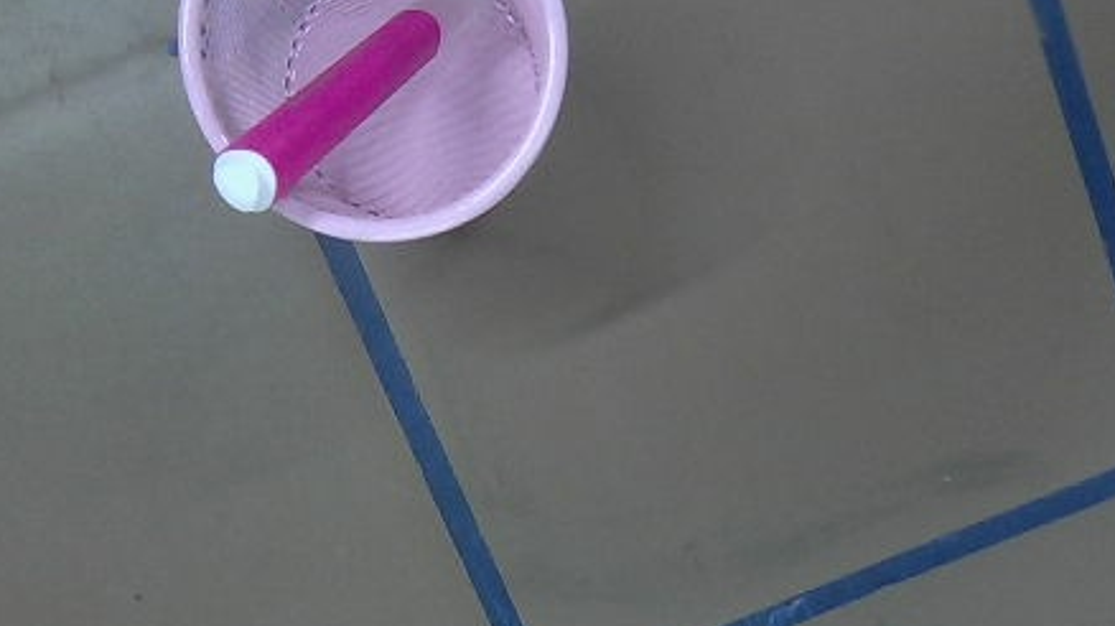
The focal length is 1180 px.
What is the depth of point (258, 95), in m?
0.328
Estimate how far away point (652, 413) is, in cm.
39.6
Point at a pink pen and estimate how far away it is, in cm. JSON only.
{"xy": [281, 148], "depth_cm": 27.2}
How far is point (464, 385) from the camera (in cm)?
39.1
